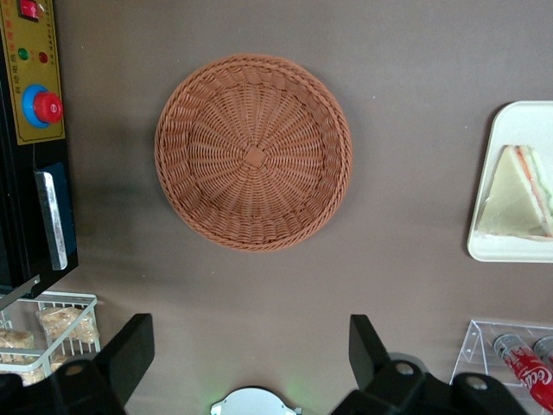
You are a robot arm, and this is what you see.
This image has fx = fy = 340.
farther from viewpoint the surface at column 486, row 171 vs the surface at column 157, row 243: the surface at column 157, row 243
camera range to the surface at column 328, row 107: 18.0 inches
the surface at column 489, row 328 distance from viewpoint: 25.0 inches
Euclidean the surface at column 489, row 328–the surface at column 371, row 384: 26.6 inches
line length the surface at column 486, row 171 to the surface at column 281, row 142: 12.9 inches
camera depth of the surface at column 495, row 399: 3.5 inches
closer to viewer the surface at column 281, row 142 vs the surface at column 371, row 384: the surface at column 371, row 384
